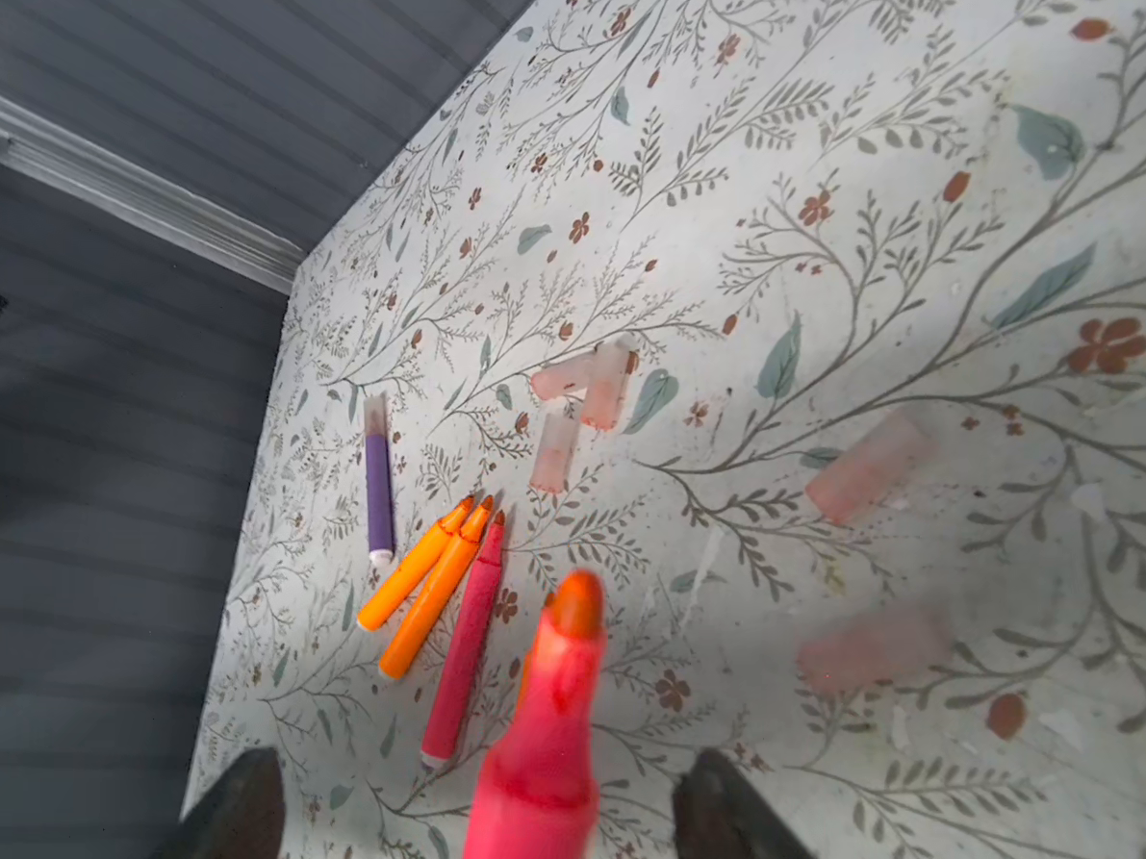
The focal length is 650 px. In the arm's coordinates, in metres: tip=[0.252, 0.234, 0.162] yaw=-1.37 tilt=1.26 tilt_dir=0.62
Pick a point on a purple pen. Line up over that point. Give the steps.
Purple pen: pixel (377, 401)
Where the gripper would land: (917, 822)
Gap right in the image ≈ -0.294 m
Gap up in the image ≈ 0.285 m
Image right, in the arm's axes = (cos(yaw), sin(yaw)) = (cos(-1.37), sin(-1.37)) = (0.199, -0.980)
Image up, in the arm's axes = (-sin(yaw), cos(yaw)) = (0.980, 0.199)
Move = gap right × image right + gap up × image up = -0.294 × (0.199, -0.980) + 0.285 × (0.980, 0.199) = (0.221, 0.345) m
New position = tip + move = (0.252, 0.234) + (0.221, 0.345) = (0.473, 0.579) m
Distance to move = √(0.221² + 0.345²) = 0.410 m
Lined up already (within 0.02 m)? 0.410 ≥ 0.02, so no
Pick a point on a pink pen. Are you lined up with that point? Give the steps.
Pink pen: pixel (487, 573)
Where the gripper would land: (917, 822)
Gap right in the image ≈ -0.163 m
Gap up in the image ≈ 0.112 m
Image right, in the arm's axes = (cos(yaw), sin(yaw)) = (cos(-1.37), sin(-1.37)) = (0.199, -0.980)
Image up, in the arm's axes = (-sin(yaw), cos(yaw)) = (0.980, 0.199)
Move = gap right × image right + gap up × image up = -0.163 × (0.199, -0.980) + 0.112 × (0.980, 0.199) = (0.077, 0.182) m
New position = tip + move = (0.252, 0.234) + (0.077, 0.182) = (0.329, 0.416) m
Distance to move = √(0.077² + 0.182²) = 0.198 m
Lined up (within 0.02 m)? 0.198 ≥ 0.02, so no
